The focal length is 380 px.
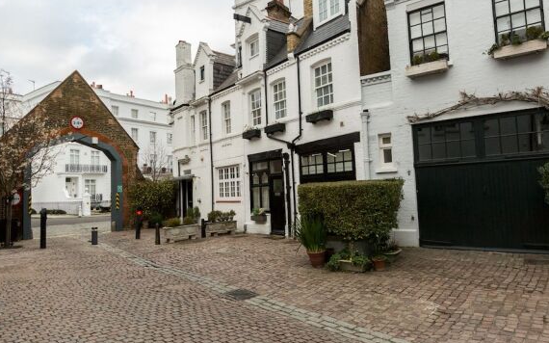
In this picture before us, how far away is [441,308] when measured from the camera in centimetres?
588

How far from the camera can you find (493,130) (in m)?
9.61

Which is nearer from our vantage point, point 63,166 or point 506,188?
point 506,188

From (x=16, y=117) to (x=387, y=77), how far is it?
51.2ft

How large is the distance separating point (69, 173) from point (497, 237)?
44783 millimetres

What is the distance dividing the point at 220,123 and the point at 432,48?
10.8 m

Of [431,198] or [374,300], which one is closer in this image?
[374,300]

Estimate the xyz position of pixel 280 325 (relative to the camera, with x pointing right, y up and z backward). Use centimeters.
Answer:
(9, -225, -553)

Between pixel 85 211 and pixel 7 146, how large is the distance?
86.0ft

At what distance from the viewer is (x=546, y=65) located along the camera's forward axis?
891cm

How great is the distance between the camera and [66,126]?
1924 centimetres

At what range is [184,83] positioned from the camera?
70.3ft

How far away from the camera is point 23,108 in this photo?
17524mm

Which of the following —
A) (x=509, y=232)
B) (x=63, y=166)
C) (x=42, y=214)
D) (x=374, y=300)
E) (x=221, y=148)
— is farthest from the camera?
(x=63, y=166)

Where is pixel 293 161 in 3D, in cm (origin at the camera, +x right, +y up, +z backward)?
(71, 38, -1432)

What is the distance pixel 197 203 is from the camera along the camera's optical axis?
20.1 metres

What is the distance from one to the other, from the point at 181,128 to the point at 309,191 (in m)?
14.3

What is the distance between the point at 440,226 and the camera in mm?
10351

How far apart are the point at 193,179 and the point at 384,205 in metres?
14.1

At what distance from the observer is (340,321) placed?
5.62 m

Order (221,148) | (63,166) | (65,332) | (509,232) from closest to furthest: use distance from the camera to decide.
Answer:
(65,332)
(509,232)
(221,148)
(63,166)

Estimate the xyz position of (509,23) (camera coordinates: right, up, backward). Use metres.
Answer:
(5.84, 3.67, -9.46)

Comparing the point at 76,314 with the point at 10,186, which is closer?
the point at 76,314
